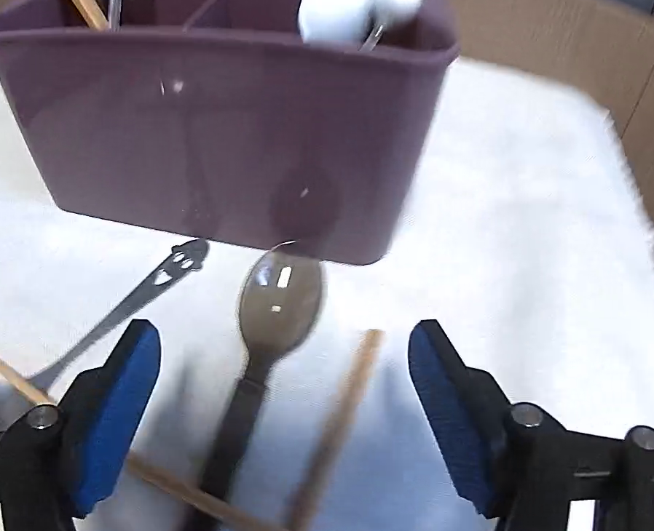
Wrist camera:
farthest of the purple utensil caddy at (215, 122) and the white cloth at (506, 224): white cloth
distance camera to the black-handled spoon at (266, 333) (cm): 17
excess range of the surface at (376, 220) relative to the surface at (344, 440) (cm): 3
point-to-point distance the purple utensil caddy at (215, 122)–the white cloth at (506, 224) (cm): 15
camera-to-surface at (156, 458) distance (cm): 14
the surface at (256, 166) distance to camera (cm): 16
